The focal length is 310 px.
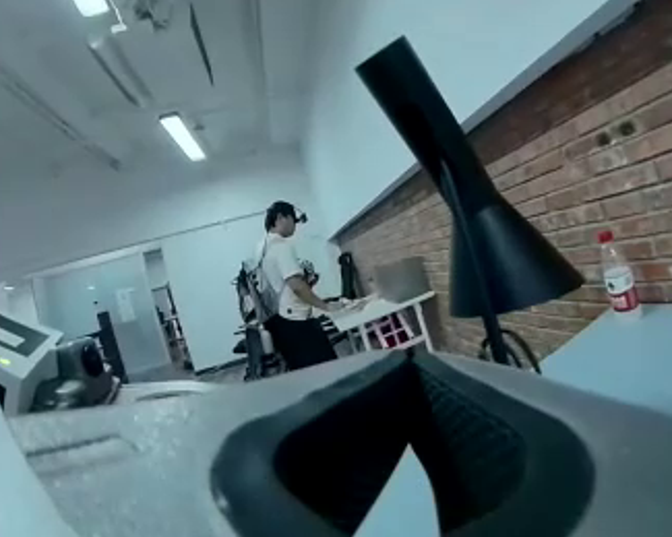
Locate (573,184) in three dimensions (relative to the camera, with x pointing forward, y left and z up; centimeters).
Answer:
(67.3, -64.5, 20.7)

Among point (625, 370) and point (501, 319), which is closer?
point (625, 370)

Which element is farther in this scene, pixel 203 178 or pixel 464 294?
pixel 203 178

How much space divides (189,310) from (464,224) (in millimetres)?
4977

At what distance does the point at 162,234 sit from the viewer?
454.4 cm

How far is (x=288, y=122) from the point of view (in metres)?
4.069

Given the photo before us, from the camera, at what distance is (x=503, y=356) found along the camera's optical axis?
0.214 meters

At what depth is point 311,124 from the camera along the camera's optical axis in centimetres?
328.1

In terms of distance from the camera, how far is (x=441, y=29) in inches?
30.21

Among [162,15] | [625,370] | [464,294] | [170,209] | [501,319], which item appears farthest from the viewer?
[170,209]

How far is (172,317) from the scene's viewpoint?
16.618 feet

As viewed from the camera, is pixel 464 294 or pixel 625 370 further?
pixel 625 370

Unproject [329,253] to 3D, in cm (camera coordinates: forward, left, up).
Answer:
(454.9, 9.3, 21.8)

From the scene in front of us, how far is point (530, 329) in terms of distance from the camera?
1.082 metres

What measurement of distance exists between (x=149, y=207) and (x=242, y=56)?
288.2 cm

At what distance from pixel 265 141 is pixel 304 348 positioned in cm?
365.2

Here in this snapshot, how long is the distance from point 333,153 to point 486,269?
2613 mm

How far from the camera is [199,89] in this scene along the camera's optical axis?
2525 mm

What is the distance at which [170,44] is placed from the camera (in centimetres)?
179.0

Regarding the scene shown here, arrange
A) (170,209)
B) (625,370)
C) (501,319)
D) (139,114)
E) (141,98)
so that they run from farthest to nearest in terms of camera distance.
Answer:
(170,209)
(139,114)
(141,98)
(501,319)
(625,370)

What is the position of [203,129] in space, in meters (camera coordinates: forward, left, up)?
(3.560, 1.688, 1.627)

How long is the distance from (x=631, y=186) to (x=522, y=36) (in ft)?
1.498

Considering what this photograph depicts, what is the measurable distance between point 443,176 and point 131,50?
2.544 m
